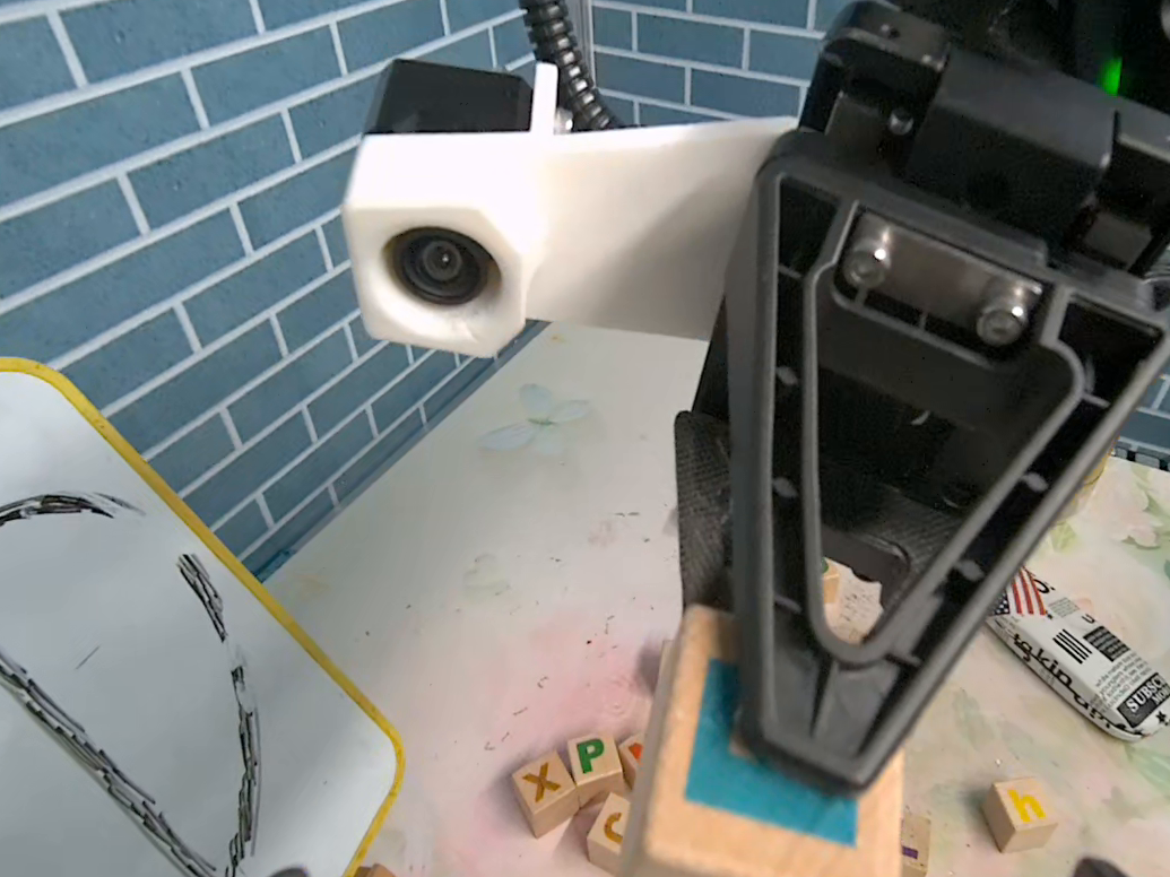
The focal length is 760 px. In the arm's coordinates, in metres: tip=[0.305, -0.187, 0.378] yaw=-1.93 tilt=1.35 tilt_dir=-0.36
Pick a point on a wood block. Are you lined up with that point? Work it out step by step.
Wood block: at (762, 858)
Where the gripper would land, going straight down: (689, 872)
Offset right in the image ~ 0.008 m
Offset up in the image ~ -0.004 m
Image right, in the arm's axes = (cos(yaw), sin(yaw)) = (cos(-1.93), sin(-1.93)) = (-0.352, -0.936)
Image up, in the arm's axes = (-sin(yaw), cos(yaw)) = (0.936, -0.352)
Move = offset right * image right + offset up * image up = 0.008 * (-0.352, -0.936) + (-0.004) * (0.936, -0.352) = (-0.007, -0.006) m
New position = tip + move = (0.305, -0.187) + (-0.007, -0.006) = (0.298, -0.193) m
Distance to move = sqrt((-0.007)**2 + (-0.006)**2) = 0.009 m
Lined up (within 0.02 m)? 0.009 < 0.02, so yes
